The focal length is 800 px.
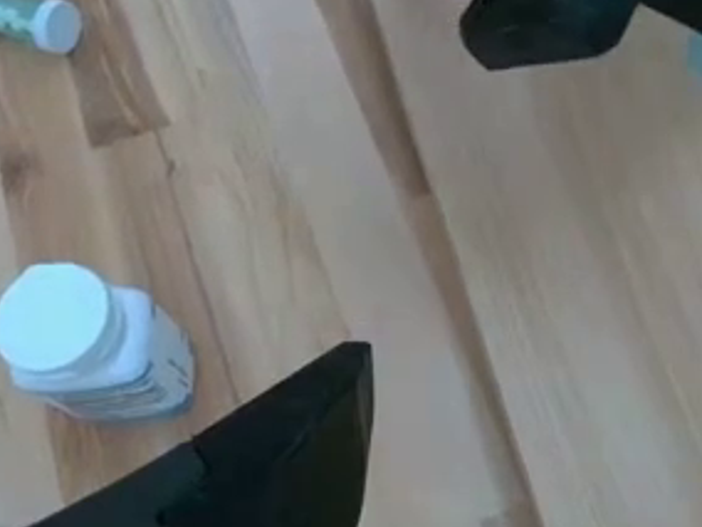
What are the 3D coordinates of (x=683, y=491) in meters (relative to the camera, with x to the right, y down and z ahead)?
(0.120, 0.083, 0.277)

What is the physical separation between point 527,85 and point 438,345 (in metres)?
0.123

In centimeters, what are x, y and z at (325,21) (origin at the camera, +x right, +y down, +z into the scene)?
(-1.3, -13.1, 43.7)

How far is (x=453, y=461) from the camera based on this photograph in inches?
13.27

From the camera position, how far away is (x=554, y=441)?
11.44 inches

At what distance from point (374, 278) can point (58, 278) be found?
5.31 inches

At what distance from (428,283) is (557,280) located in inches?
2.83

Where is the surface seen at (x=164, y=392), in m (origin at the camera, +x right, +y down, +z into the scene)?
(-0.072, 0.051, 0.336)

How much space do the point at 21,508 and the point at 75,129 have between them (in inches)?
7.14

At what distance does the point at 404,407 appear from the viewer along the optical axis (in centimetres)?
34.9

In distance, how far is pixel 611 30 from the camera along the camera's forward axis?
21.3 cm

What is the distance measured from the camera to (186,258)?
0.390m

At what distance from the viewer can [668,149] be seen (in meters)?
0.331

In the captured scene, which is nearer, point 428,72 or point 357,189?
point 428,72

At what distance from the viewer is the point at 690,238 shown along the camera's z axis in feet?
1.030

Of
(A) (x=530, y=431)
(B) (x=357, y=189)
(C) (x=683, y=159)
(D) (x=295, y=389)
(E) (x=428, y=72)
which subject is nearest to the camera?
(D) (x=295, y=389)

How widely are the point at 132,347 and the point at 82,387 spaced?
21mm

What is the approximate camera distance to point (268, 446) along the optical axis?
77 mm

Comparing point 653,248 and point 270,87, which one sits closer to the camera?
point 653,248

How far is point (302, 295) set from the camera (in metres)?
0.376

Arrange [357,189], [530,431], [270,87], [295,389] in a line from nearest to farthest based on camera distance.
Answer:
1. [295,389]
2. [530,431]
3. [357,189]
4. [270,87]

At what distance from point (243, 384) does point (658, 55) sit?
0.238 metres

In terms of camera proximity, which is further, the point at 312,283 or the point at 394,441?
the point at 312,283
